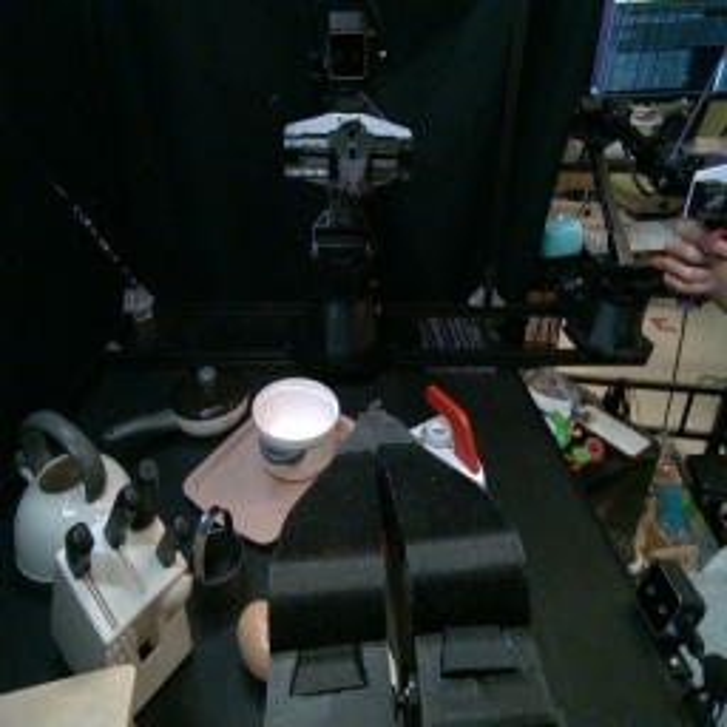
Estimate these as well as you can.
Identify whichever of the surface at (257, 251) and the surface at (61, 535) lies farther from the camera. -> It would be the surface at (257, 251).
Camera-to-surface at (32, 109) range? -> About 60.8 centimeters from the camera.
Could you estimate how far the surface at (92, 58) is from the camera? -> Somewhere near 72.3 centimeters.
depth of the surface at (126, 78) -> 76.2 centimeters from the camera.
